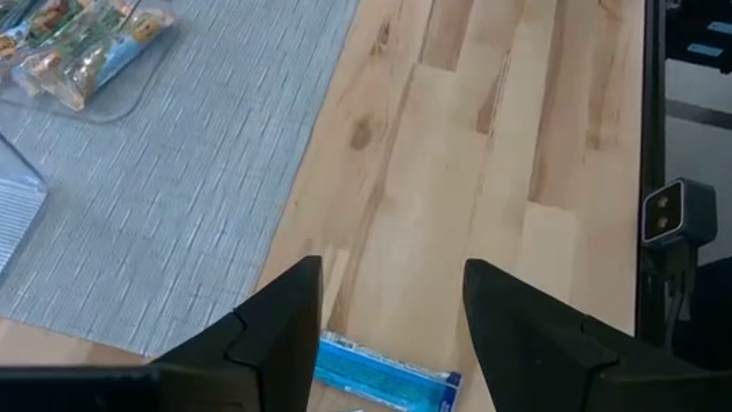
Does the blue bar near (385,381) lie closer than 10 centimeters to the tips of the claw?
No

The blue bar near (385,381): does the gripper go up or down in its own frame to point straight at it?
Down

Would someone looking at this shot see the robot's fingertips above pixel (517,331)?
Yes

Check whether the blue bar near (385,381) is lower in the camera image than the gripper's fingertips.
Yes

